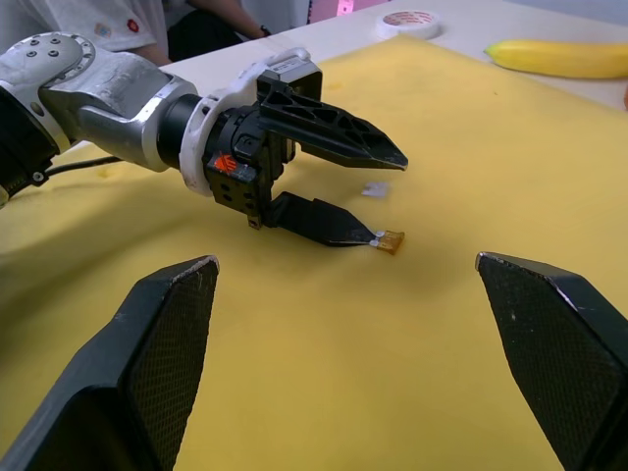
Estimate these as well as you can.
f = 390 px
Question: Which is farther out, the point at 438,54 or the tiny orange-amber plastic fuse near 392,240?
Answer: The point at 438,54

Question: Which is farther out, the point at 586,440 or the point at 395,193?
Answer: The point at 395,193

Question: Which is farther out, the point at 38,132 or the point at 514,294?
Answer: The point at 38,132

